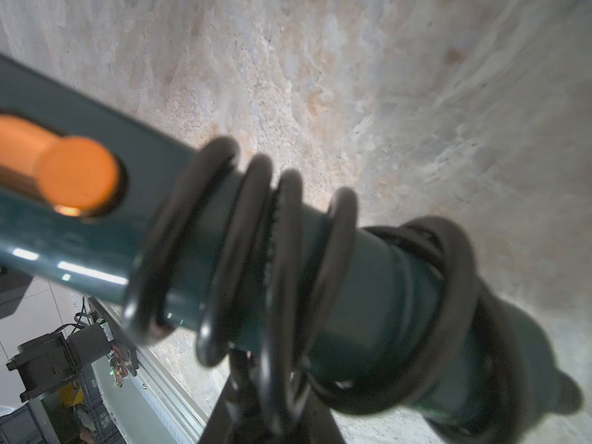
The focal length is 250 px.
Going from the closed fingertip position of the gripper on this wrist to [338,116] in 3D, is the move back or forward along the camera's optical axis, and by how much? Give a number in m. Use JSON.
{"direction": "forward", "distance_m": 0.033}

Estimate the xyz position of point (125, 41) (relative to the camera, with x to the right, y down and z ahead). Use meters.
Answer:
(-0.147, -0.144, 0.206)

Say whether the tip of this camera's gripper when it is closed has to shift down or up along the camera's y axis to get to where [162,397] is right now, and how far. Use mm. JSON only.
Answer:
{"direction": "down", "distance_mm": 215}

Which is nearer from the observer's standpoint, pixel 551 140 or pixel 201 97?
pixel 551 140

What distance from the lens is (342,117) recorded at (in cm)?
12.4

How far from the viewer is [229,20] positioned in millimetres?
145

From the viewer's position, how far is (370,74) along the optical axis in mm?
114

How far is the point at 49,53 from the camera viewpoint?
1.005ft

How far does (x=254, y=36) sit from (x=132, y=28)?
0.13 meters

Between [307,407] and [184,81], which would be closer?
[307,407]

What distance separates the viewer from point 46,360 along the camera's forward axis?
1.189ft

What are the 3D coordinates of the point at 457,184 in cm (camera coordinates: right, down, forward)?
(6.3, -1.3, 10.6)

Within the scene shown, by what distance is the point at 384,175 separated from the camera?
4.72 inches

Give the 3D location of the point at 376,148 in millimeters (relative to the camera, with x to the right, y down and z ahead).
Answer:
(36, -31, 119)

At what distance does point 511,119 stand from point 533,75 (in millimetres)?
12

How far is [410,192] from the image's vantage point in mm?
116

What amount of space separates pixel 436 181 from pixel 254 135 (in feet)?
0.33

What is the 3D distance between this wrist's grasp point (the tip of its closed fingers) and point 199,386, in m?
0.27

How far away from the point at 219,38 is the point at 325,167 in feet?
0.33

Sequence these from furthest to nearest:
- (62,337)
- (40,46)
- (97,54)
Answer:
(62,337) → (40,46) → (97,54)

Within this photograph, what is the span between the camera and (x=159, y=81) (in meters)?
0.19

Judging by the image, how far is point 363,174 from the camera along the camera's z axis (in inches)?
4.90

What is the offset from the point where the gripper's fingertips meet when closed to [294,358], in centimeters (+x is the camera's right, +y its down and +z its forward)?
(0.9, -3.0, -4.3)

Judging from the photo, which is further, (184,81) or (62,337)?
(62,337)

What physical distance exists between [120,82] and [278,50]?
0.19 meters

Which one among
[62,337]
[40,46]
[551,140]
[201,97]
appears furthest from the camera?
[62,337]

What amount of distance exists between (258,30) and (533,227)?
0.486 ft
